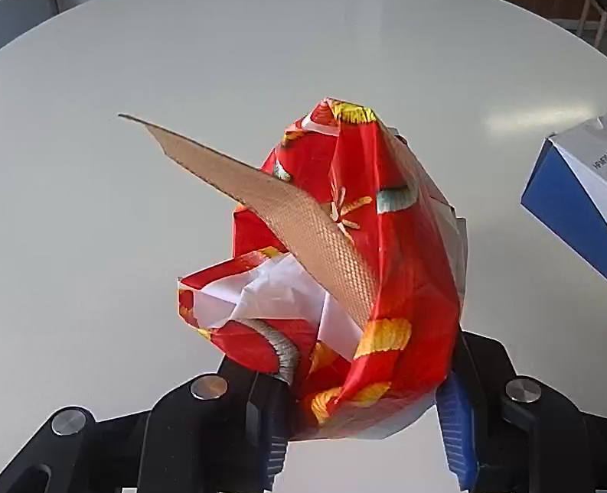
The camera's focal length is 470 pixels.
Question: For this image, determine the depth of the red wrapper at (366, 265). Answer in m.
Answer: Roughly 0.078 meters.

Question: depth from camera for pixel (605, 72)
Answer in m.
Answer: Roughly 0.415 meters.

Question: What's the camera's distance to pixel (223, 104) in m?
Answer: Roughly 0.358 meters.

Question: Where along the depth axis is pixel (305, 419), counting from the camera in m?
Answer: Roughly 0.088 meters.

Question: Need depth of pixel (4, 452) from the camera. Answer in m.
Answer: Roughly 0.169 meters.

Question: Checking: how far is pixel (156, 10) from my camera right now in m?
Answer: Roughly 0.528 meters.

